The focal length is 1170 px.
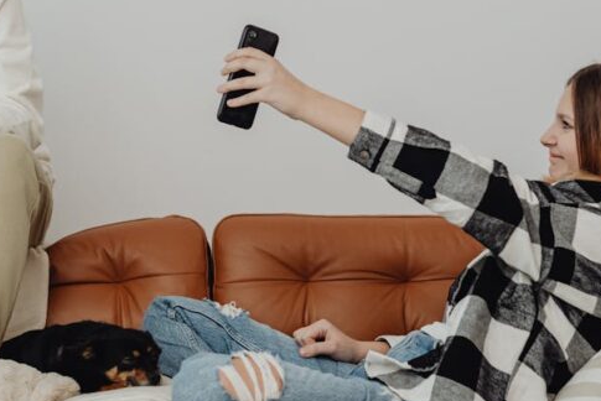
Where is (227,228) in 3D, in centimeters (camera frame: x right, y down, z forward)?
(-16, 6, 250)

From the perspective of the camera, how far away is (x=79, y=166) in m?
2.92

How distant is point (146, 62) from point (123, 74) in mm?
68

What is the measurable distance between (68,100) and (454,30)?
0.98 m

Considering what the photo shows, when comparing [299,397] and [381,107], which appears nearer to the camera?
[299,397]

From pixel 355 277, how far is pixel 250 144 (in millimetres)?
590

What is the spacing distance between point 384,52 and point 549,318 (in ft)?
3.90

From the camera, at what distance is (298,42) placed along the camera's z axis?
2.88m

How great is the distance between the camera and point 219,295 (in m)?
2.46

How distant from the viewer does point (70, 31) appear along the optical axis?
2.90 meters

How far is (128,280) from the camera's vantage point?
2478mm

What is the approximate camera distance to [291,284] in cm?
248

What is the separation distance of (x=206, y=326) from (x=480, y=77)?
1091 mm

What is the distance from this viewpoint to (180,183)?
2.92 meters

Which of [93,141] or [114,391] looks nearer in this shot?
[114,391]

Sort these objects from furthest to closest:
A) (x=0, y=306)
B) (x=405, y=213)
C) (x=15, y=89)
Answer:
(x=405, y=213) > (x=15, y=89) > (x=0, y=306)

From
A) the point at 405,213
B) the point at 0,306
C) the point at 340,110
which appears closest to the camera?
the point at 340,110

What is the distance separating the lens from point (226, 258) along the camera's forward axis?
2.47 meters

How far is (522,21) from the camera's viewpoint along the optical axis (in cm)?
290

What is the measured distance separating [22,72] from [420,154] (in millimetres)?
1097

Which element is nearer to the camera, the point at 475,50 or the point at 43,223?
the point at 43,223

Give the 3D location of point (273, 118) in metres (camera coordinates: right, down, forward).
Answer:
(-0.07, -0.21, 2.93)

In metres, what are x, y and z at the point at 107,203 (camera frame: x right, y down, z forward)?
(-0.49, 0.01, 2.92)
